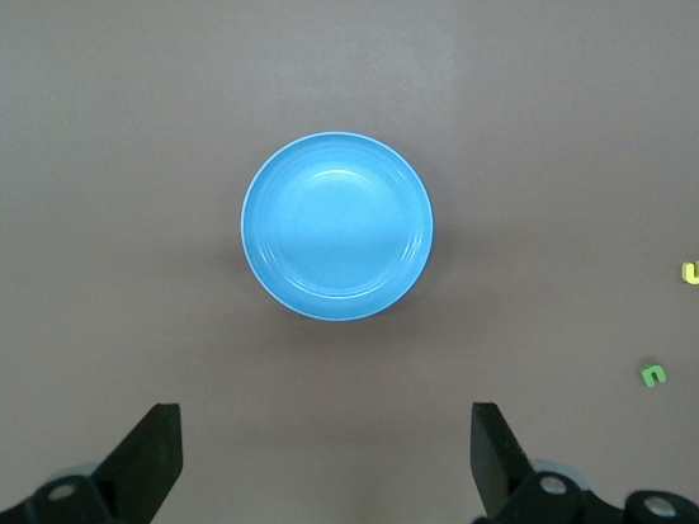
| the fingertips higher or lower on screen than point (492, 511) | Higher. |
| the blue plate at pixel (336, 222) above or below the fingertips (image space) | Above. |
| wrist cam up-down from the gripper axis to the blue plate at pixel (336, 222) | Up 3.6 cm. |
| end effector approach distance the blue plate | 36.3 cm. |
